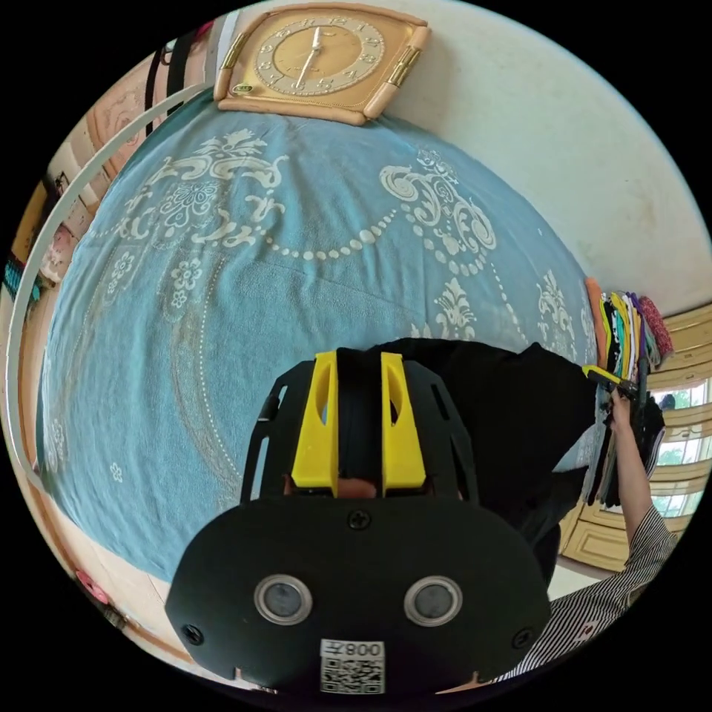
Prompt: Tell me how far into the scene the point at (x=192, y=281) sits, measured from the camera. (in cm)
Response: Around 15.9 cm.

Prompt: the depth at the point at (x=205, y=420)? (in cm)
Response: That's 15.2 cm.

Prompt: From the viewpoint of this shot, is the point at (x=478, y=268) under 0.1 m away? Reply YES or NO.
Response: NO.

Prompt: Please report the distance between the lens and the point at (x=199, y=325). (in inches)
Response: 6.3 in, roughly.

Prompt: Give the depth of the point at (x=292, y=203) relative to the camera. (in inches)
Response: Around 7.7 in.

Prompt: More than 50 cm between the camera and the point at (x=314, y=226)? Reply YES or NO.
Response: NO.

